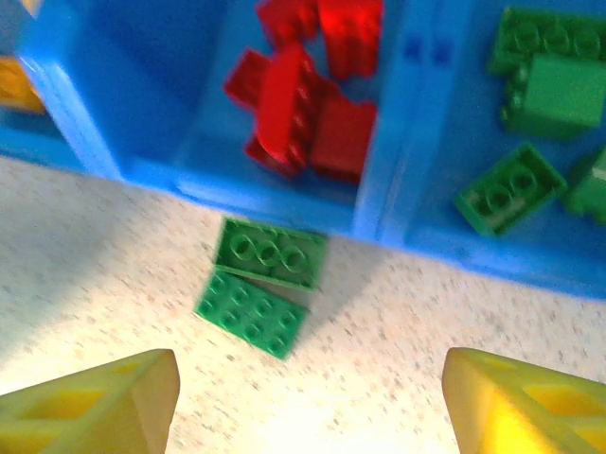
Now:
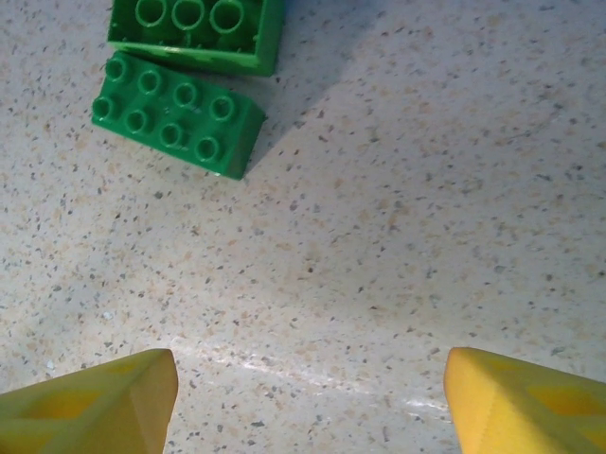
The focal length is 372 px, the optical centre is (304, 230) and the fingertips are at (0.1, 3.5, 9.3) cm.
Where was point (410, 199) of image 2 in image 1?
[404, 378]
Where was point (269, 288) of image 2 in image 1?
[307, 433]
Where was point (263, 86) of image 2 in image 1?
[309, 292]
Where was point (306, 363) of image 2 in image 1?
out of view
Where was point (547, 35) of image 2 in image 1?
[491, 282]
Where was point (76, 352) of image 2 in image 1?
out of view
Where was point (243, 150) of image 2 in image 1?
[295, 336]
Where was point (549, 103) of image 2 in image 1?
[493, 324]
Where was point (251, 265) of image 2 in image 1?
[295, 415]
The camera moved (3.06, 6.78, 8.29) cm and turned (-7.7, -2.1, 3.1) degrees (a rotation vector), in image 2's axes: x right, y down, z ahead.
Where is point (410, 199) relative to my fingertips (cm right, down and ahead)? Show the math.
Match in image 1: (404, 378)
Lens distortion: small
Corrected for the turn = (404, 378) rotated by (7.7, 2.1, -3.1) degrees = (421, 318)
Parallax in y = 318 - 199 = 119 px
Pixels from centre = 318 - 230 = 88 px
Depth = (focal length * move down - pixels from centre * move ahead) / parallax = (372 * 6.78 - 88 * 8.29) / 119 = (2522.16 - 729.52) / 119 = 1792.64 / 119 = 15.1 cm
Right of the camera = (x - centre x) * depth / focal length = (410 - 304) * 15.1 / 372 = 4.3 cm
Down from the camera = (y - centre y) * depth / focal length = (199 - 230) * 15.1 / 372 = -1.3 cm
Offset = (right, down, depth) - fingertips = (4.3, -1.3, 15.1) - (0.1, 3.5, 9.3) = (4.2, -4.8, 5.8) cm
Between the fingers? no
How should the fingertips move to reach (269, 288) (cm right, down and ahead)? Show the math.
Match in image 1: (307, 433)
Lens distortion: small
Corrected for the turn = (307, 433) rotated by (7.7, 2.1, -3.1) degrees = (329, 372)
Parallax in y = 372 - 288 = 84 px
Pixels from centre = 372 - 230 = 142 px
Depth = (focal length * move down - pixels from centre * move ahead) / parallax = (372 * 6.78 - 142 * 8.29) / 84 = (2522.16 - 1177.18) / 84 = 1344.98 / 84 = 16.0 cm
Right of the camera = (x - centre x) * depth / focal length = (269 - 304) * 16.0 / 372 = -1.5 cm
Down from the camera = (y - centre y) * depth / focal length = (288 - 230) * 16.0 / 372 = 2.5 cm
Offset = (right, down, depth) - fingertips = (-1.5, 2.5, 16.0) - (0.1, 3.5, 9.3) = (-1.6, -1.0, 6.7) cm
Between the fingers? no
